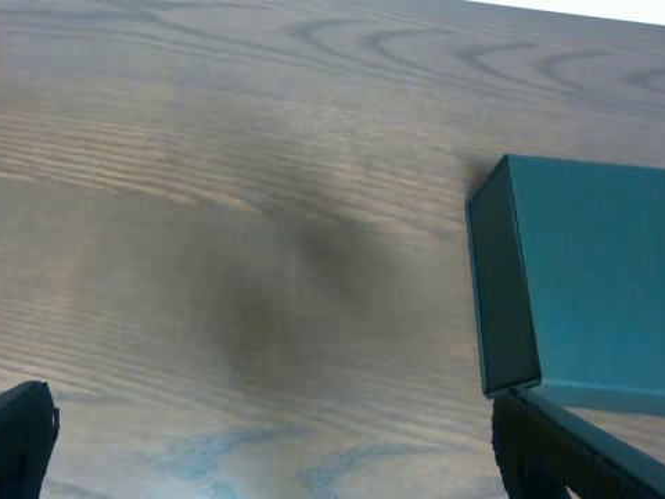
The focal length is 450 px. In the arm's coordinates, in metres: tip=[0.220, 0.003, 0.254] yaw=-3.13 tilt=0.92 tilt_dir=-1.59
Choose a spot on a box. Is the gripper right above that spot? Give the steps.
Box: pixel (595, 233)
Going straight down, the gripper lands at: (258, 454)
Offset right in the picture ≈ 0.241 m
Offset up in the picture ≈ 0.146 m
Picture right, in the arm's axes = (cos(yaw), sin(yaw)) = (cos(-3.13), sin(-3.13)) = (-1.000, -0.012)
Picture up, in the arm's axes = (-sin(yaw), cos(yaw)) = (0.012, -1.000)
Move = offset right * picture right + offset up * picture up = 0.241 * (-1.000, -0.012) + 0.146 * (0.012, -1.000) = (-0.239, -0.149) m
Goal = tip + move = (0.220, 0.003) + (-0.239, -0.149) = (-0.019, -0.146) m
Distance to move = sqrt((-0.239)^2 + (-0.149)^2) = 0.282 m
Lined up (within 0.02 m)? 0.282 >= 0.02, so no
